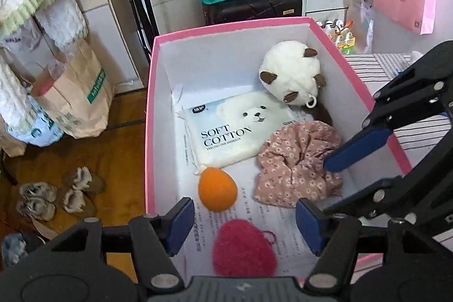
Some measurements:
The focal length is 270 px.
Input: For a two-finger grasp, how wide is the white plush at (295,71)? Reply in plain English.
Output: Around 79 mm, I'd say.
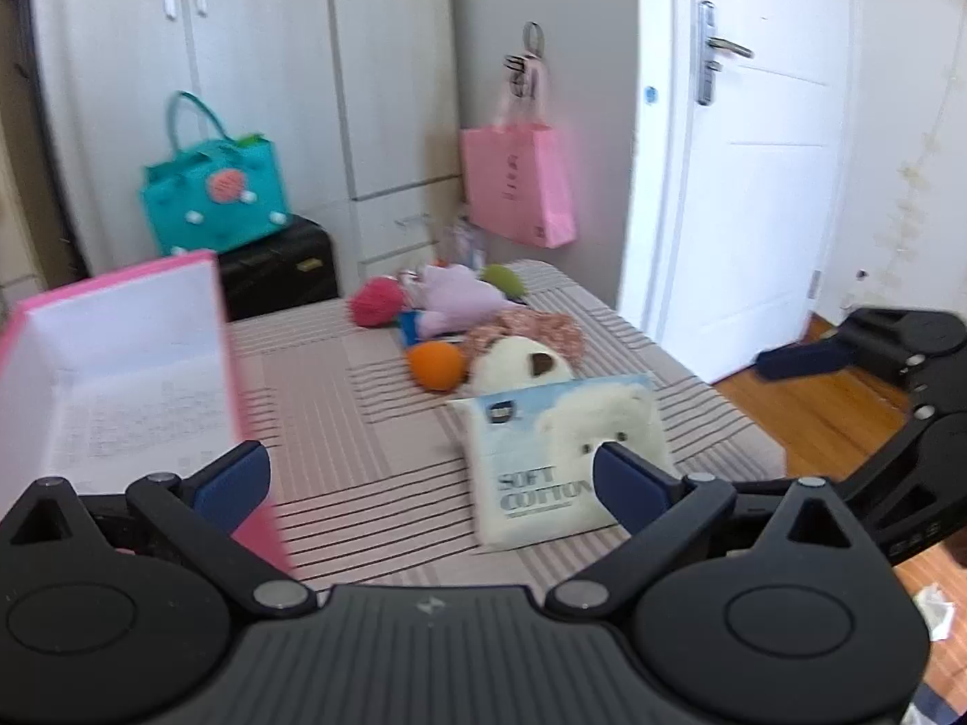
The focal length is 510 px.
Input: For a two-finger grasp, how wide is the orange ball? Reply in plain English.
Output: Around 44 mm, I'd say.
